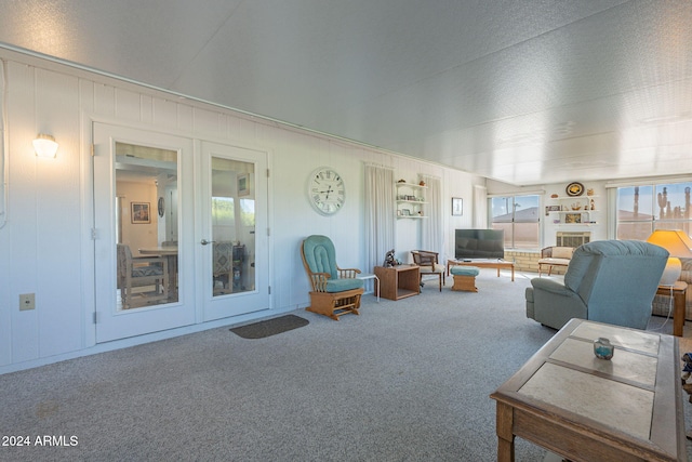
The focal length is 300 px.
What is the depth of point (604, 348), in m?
1.586
